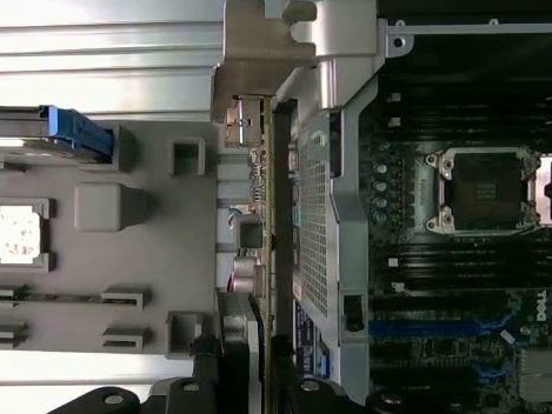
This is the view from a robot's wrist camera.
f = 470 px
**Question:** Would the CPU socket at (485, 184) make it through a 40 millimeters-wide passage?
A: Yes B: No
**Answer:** B

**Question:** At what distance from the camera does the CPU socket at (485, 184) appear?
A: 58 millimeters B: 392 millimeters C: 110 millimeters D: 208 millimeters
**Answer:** B

